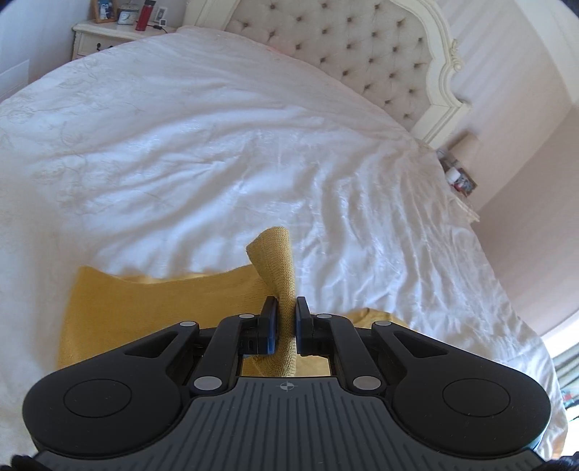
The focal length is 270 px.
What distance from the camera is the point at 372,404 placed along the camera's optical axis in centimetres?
5.2

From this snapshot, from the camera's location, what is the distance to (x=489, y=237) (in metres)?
1.847

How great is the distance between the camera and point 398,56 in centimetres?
118.8

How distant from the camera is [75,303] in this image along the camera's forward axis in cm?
21.4

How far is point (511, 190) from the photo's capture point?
5.676 ft

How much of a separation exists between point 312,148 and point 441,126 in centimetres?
138.3

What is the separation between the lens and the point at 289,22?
1088 millimetres

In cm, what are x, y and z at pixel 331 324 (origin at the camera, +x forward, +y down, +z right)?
(9.5, 3.0, 1.6)

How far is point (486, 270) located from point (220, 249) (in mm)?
993

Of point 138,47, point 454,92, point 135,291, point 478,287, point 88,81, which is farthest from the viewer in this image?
point 454,92

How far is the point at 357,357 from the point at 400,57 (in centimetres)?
170.2

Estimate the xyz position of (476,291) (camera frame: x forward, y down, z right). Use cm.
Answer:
(71.4, 15.9, 62.2)

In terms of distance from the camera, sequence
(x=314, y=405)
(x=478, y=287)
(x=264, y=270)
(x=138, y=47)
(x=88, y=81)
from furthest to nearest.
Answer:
(x=478, y=287)
(x=138, y=47)
(x=88, y=81)
(x=264, y=270)
(x=314, y=405)

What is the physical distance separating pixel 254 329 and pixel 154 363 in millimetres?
44

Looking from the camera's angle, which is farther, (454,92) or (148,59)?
(454,92)

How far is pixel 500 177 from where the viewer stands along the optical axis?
69.86 inches

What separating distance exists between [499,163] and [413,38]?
1.331m

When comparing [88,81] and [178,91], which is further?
[178,91]

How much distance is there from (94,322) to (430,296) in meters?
0.644

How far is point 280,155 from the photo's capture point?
58.9 centimetres

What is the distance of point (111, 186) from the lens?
1.059 feet

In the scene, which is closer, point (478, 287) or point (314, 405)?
point (314, 405)

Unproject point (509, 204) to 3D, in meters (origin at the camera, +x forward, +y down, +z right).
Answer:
(1.719, -0.329, 1.929)
